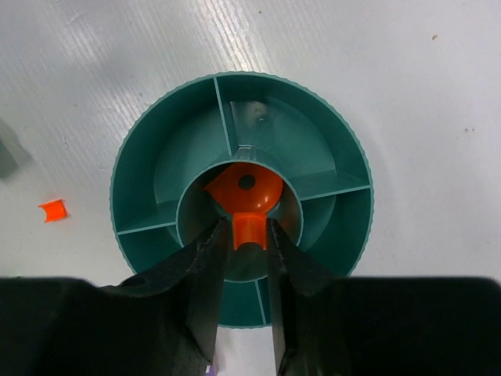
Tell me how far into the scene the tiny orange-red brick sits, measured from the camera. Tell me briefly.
The camera is 14.7 cm from the tiny orange-red brick.
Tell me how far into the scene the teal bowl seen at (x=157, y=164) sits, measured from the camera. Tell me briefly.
The camera is 23.4 cm from the teal bowl.
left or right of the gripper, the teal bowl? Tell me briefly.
Looks like left.
